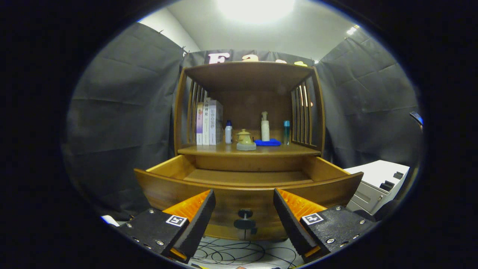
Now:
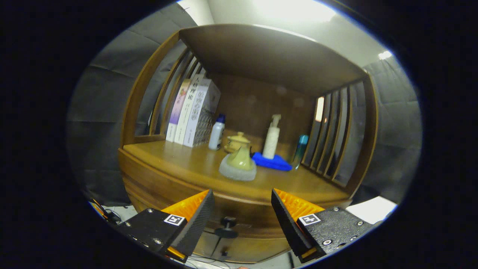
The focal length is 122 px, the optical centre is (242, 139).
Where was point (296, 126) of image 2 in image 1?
[280, 115]
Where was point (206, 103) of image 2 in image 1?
[217, 115]
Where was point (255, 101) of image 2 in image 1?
[247, 105]
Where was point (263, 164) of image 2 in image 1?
[262, 144]
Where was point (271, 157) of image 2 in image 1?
[267, 140]
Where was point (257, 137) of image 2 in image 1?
[256, 130]
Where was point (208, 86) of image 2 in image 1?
[215, 104]
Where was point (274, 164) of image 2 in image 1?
[268, 143]
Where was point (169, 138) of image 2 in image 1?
[199, 143]
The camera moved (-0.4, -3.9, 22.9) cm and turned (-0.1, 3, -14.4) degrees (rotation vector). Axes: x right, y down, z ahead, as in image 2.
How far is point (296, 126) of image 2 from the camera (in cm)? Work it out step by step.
Match in image 1: (280, 115)
Lens distortion: too large to triangulate
Depth by eye ≈ 51.2 cm
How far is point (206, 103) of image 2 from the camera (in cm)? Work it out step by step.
Match in image 1: (217, 115)
Lens distortion: too large to triangulate
Depth by eye ≈ 36.6 cm
